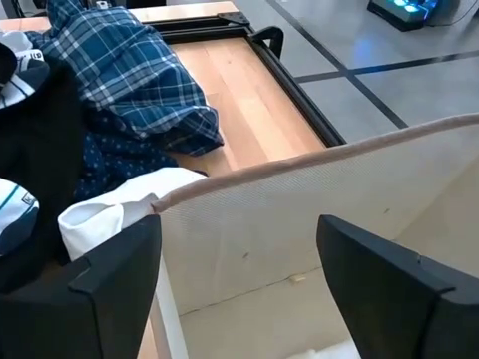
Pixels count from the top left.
Prompt: For the fingers to point straight at the plaid garment seen at (131, 81), how much horizontal and vertical travel is needed? Answer in a sentence.
Response: Translate 0.108 m to the left and 0.029 m up.

Prompt: Along the direction of approach, how far does the plaid garment seen at (131, 81) lie ahead of the tips? Tell me briefly.
Response: Approx. 0.319 m.

